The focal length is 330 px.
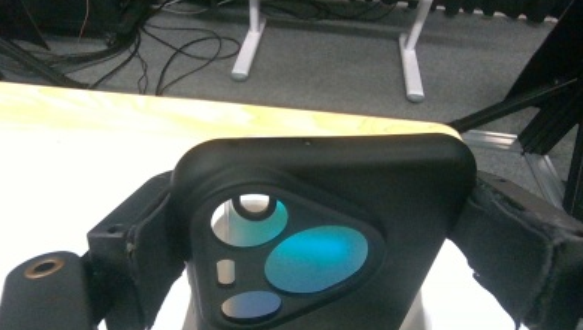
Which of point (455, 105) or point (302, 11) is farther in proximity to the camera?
point (302, 11)

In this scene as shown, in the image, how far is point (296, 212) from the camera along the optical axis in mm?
79

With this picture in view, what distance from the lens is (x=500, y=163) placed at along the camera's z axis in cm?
121.1

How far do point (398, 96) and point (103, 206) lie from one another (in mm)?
1342

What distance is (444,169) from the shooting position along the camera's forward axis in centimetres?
8.0

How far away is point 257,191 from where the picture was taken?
2.92 inches

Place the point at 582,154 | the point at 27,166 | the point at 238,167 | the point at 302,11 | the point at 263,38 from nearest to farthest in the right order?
the point at 238,167, the point at 27,166, the point at 582,154, the point at 263,38, the point at 302,11

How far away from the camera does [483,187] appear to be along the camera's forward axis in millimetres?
82

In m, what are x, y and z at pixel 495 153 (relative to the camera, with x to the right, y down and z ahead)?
(0.781, -0.046, 1.243)

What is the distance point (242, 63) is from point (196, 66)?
0.21m

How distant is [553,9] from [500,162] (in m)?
1.23

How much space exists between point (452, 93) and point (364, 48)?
1.544ft

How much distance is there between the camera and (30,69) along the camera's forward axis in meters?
1.21

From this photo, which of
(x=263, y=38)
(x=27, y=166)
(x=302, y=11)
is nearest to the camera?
(x=27, y=166)

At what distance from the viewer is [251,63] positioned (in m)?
1.47

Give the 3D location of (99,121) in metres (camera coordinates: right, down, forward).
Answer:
(-0.202, -0.046, 0.339)

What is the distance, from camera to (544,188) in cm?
114.2

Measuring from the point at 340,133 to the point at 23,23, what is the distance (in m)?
1.39

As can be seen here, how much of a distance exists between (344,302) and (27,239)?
25.0 centimetres

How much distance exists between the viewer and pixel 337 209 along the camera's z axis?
79 mm

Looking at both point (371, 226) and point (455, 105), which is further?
point (455, 105)

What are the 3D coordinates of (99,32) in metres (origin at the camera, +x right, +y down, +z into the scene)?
(-0.807, -0.560, 1.355)

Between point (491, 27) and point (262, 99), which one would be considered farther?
point (491, 27)
